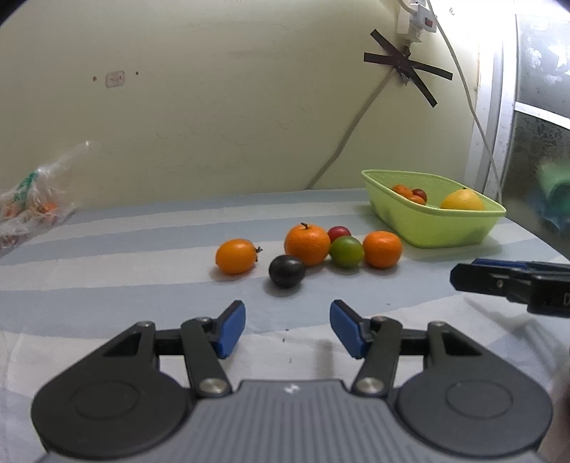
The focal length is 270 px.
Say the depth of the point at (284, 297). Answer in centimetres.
About 20.7 centimetres from the camera.
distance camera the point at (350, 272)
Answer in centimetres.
Looks like 24.0 centimetres.
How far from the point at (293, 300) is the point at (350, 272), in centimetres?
The distance is about 6.6 centimetres.
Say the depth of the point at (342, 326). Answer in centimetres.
The point at (342, 326) sits about 12.4 centimetres away.
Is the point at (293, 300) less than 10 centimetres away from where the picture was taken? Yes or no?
No
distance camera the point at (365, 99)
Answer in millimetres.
420 millimetres from the camera.
